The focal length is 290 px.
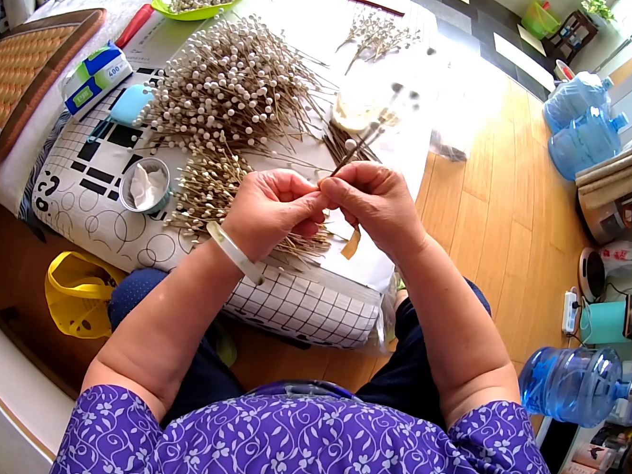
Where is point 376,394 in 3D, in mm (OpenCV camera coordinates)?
(93, 239, 392)

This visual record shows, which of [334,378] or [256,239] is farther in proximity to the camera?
[334,378]

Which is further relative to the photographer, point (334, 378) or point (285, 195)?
point (334, 378)

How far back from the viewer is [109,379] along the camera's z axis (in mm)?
206

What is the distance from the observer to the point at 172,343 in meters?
0.24

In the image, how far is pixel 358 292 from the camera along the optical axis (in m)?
0.40

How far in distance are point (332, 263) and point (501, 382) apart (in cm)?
27.0

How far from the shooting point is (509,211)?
37.01 inches

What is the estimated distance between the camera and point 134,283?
0.31 m

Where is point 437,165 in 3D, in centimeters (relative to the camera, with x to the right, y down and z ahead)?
(42.6, -25.0, 94.0)

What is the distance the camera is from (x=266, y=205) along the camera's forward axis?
0.26 meters

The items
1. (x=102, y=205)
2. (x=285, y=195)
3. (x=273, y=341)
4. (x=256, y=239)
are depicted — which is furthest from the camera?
(x=273, y=341)

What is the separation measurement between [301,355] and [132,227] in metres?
0.55

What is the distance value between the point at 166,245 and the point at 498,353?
1.461ft

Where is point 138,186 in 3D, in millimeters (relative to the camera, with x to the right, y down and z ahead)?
(-257, -74, 363)

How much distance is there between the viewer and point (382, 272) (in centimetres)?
41.8

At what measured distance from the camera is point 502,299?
2.811 feet

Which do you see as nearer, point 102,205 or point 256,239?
point 256,239

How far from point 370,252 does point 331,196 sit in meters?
0.17

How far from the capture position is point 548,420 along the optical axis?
27.93 inches

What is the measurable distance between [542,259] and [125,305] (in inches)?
51.47

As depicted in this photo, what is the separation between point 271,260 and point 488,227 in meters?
0.85

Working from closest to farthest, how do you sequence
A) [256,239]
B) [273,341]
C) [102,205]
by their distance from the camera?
[256,239] < [102,205] < [273,341]
